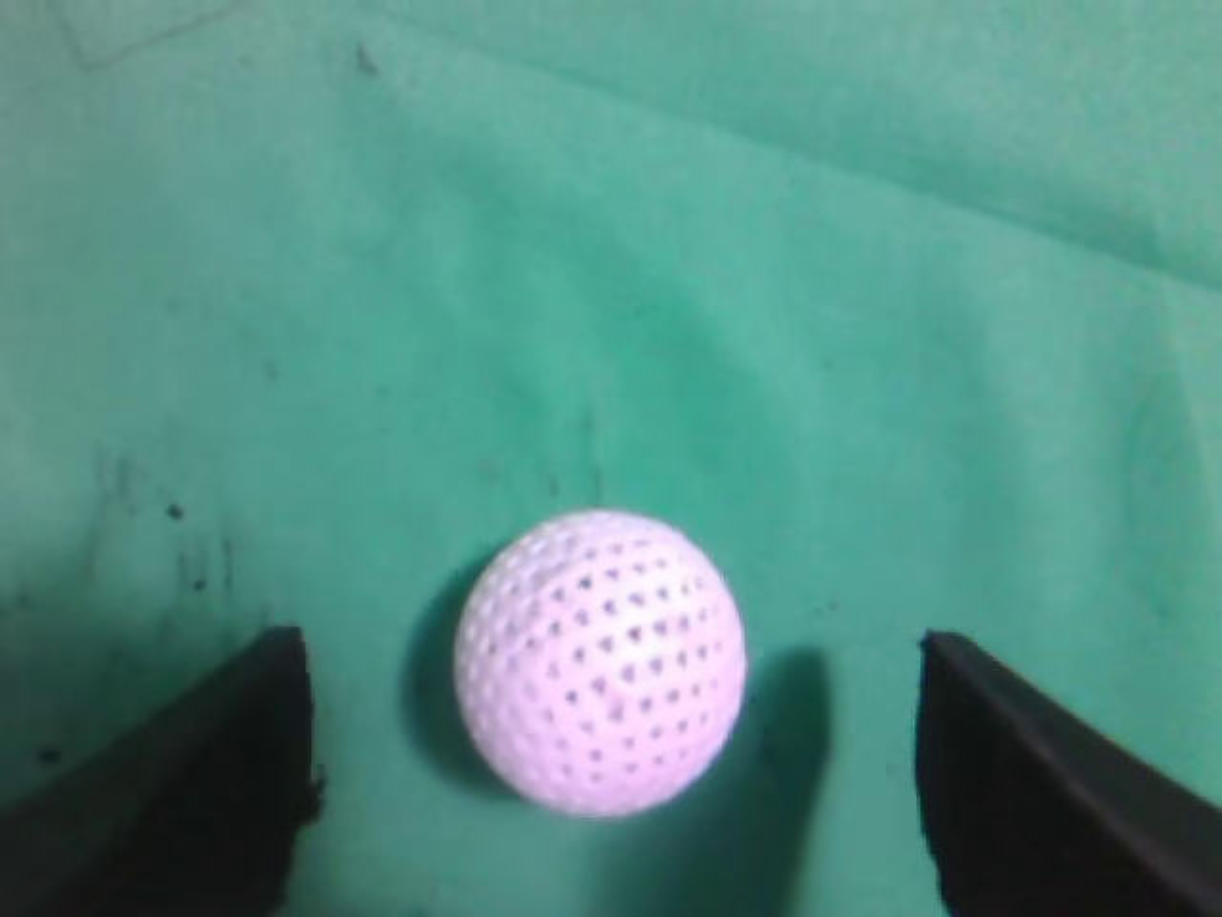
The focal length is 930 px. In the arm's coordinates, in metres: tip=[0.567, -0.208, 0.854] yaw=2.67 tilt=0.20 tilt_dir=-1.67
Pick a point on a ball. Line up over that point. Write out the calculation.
Ball: at (600, 654)
Spot straight below the gripper: (606, 620)
Offset right in the image ≈ -0.001 m
Offset up in the image ≈ -0.005 m
Image right, in the arm's axes = (cos(yaw), sin(yaw)) = (cos(2.67), sin(2.67)) = (-0.891, 0.454)
Image up, in the arm's axes = (-sin(yaw), cos(yaw)) = (-0.454, -0.891)
Move = offset right × image right + offset up × image up = -0.001 × (-0.891, 0.454) + (-0.005) × (-0.454, -0.891) = (0.003, 0.004) m
New position = tip + move = (0.567, -0.208) + (0.003, 0.004) = (0.570, -0.204) m
Length of the move = √(0.003² + 0.004²) = 0.005 m
Lined up already (within 0.02 m)? 0.005 < 0.02, so yes
